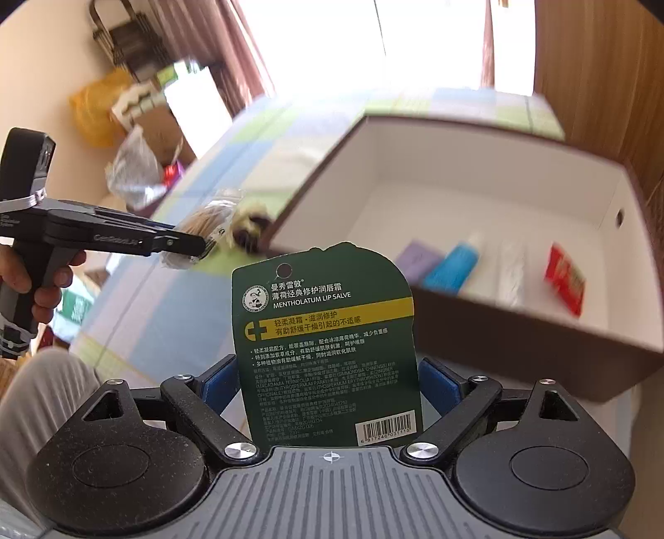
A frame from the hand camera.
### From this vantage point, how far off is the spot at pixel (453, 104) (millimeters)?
538mm

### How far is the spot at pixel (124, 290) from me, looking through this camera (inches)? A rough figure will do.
18in

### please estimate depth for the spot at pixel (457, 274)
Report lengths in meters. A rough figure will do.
0.30m

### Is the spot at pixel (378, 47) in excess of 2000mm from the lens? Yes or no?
no

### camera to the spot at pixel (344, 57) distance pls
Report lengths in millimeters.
1494mm

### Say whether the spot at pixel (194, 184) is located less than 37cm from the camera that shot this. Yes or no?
no

